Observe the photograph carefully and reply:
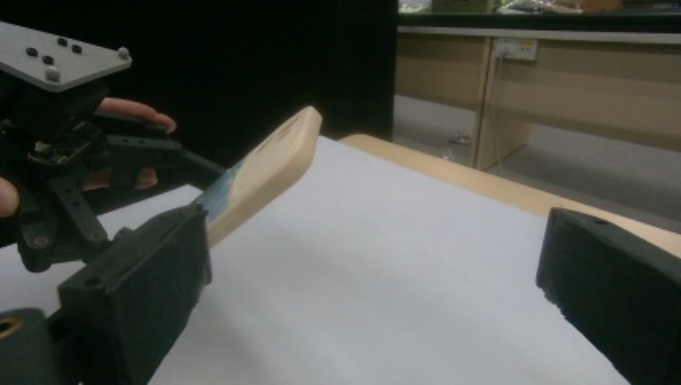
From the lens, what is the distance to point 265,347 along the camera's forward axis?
0.270m

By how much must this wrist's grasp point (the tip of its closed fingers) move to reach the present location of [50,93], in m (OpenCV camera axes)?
(-0.153, -0.056, 0.060)

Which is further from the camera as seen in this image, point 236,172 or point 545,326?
point 545,326

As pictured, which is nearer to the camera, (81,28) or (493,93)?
(81,28)

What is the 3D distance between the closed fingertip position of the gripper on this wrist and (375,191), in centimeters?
36.2

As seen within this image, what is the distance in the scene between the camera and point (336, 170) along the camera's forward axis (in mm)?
532

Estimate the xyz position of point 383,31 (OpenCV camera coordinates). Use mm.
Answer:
(166, -632, 1358)

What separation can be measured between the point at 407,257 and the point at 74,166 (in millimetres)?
281

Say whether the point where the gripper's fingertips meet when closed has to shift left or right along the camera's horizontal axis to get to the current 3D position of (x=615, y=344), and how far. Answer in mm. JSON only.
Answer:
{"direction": "right", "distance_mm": 47}

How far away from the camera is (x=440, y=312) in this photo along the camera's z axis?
29.0cm

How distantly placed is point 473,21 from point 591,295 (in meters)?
1.216

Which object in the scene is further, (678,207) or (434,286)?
(678,207)

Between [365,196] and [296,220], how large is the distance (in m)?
0.100

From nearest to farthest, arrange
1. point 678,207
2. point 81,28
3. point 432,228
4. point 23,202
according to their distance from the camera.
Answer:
point 23,202 → point 432,228 → point 81,28 → point 678,207

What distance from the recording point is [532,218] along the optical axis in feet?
1.299

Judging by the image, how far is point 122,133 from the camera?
0.249 meters

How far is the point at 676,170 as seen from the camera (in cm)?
165.1

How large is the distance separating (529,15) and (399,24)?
18.88 inches

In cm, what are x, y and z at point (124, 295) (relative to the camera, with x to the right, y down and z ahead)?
(-3.6, 1.7, 5.7)

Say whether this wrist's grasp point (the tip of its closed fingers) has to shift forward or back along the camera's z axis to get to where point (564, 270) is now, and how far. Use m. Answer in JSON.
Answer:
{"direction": "back", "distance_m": 0.030}

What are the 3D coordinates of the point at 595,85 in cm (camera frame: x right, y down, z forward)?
(98.6, -41.5, 134.0)

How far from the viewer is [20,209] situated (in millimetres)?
167

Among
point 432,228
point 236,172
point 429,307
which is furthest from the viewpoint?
point 432,228

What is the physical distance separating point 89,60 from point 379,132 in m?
1.445

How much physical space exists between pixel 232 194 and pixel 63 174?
0.312ft

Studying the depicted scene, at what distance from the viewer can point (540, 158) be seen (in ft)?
6.466

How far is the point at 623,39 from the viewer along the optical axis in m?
1.217
